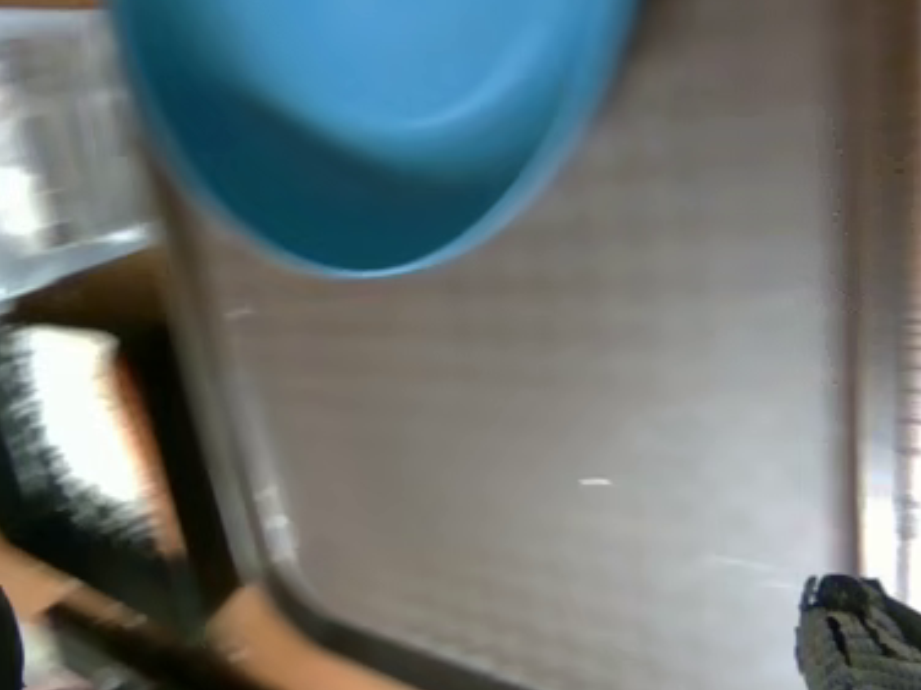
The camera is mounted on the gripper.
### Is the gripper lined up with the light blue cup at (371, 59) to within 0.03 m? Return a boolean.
false

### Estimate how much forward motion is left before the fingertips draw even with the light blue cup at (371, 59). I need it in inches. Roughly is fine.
9

